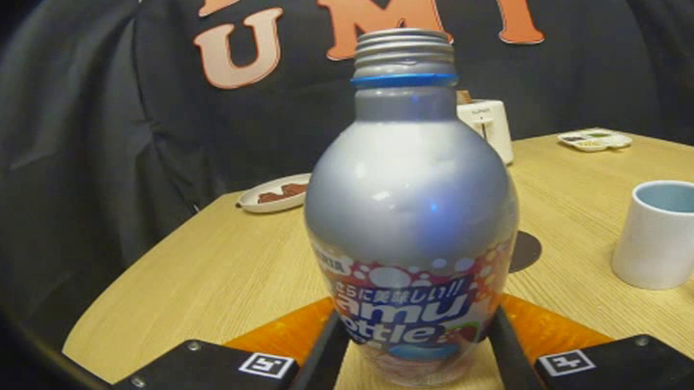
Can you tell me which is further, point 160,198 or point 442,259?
point 160,198

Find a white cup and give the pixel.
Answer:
(665,237)

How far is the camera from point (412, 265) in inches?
3.18

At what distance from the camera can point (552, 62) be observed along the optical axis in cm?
59.6

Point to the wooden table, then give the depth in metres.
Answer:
(216,280), 0.357 metres

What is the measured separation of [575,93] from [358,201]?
32.96 inches

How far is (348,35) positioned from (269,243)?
0.566 metres

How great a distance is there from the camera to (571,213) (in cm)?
27.7

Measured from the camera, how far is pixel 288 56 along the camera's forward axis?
70.3 centimetres

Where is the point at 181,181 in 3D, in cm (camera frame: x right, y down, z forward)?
(-48.6, -4.2, 83.6)

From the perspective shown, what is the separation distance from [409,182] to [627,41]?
998mm

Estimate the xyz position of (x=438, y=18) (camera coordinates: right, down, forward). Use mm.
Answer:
(193, -472, 606)

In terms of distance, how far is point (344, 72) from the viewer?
0.701 metres

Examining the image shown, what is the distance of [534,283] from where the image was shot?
0.206 meters

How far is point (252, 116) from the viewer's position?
30.81 inches

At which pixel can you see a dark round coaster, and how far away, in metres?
[525, 252], 0.245 metres

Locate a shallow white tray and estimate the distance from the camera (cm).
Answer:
(596,140), 46.7 cm

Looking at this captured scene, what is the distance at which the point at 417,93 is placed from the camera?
82mm

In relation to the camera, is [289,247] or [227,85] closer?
[289,247]

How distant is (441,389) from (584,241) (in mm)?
200

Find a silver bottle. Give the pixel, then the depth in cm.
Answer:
(409,203), 7.8 cm

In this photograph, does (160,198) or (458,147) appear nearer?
(458,147)

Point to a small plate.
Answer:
[273, 195]
